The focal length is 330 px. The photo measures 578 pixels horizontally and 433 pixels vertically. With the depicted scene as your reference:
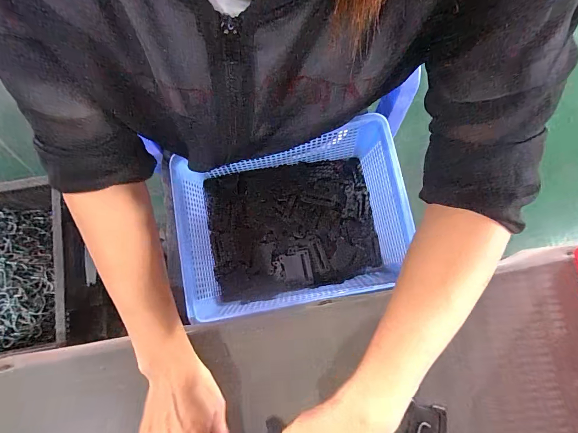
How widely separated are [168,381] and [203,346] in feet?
0.171

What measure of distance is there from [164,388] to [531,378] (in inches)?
15.24

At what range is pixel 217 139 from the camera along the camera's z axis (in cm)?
33.5

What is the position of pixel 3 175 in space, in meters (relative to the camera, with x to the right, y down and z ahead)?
(-1.011, -0.145, 1.156)

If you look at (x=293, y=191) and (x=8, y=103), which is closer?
(x=293, y=191)

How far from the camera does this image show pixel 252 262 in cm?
48.9

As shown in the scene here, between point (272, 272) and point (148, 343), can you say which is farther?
point (272, 272)

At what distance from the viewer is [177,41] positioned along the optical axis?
0.721ft

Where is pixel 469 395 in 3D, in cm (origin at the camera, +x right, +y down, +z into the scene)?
(19.5, 19.3, 35.4)

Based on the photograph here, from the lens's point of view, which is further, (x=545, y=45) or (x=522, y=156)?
(x=522, y=156)

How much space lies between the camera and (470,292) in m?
0.246

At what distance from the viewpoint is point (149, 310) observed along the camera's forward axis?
317 mm

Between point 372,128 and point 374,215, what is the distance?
0.132m

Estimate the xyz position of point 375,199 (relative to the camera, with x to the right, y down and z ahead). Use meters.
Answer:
(0.133, -0.027, 0.503)

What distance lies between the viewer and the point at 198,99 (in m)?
0.265

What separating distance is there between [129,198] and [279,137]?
16.6 cm

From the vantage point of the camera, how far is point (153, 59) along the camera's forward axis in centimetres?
23.2

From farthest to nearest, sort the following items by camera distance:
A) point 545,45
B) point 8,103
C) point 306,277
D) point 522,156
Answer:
point 8,103 → point 306,277 → point 522,156 → point 545,45

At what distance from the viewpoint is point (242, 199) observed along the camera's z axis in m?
0.510

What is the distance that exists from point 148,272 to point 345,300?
22.0 centimetres

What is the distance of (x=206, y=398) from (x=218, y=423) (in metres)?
0.030

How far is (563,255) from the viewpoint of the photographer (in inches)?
16.02

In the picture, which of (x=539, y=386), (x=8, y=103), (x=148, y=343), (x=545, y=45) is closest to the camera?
(x=545, y=45)
